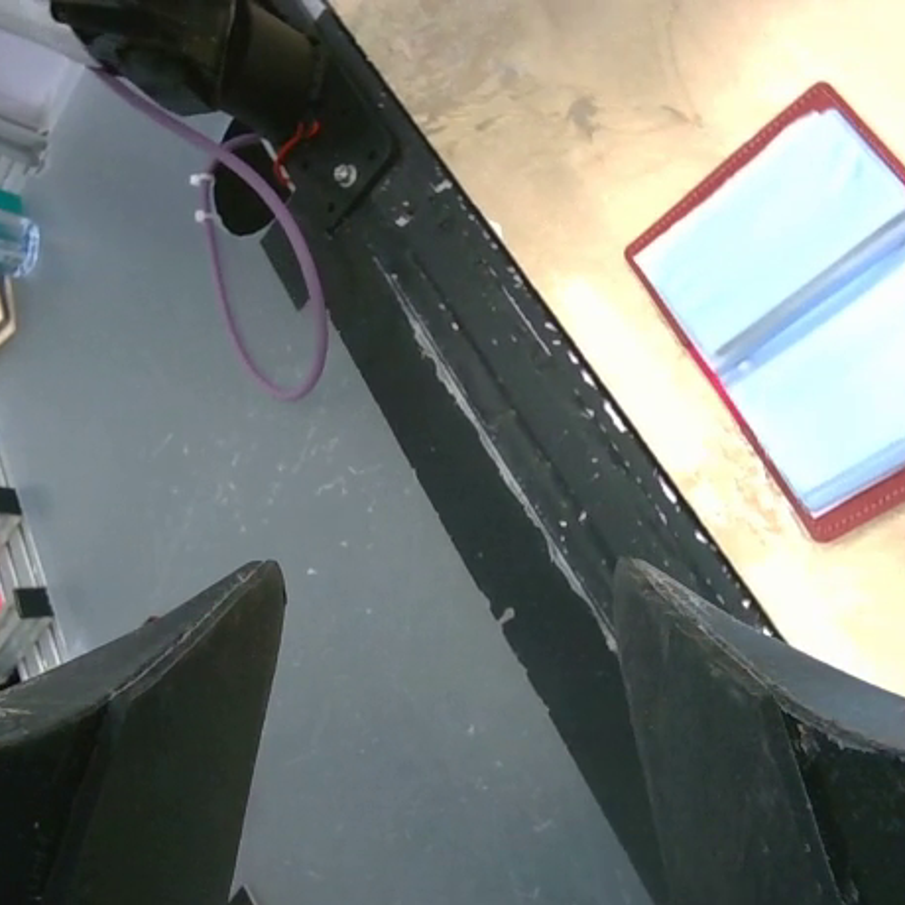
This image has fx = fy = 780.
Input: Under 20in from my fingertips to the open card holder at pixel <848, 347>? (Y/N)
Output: Y
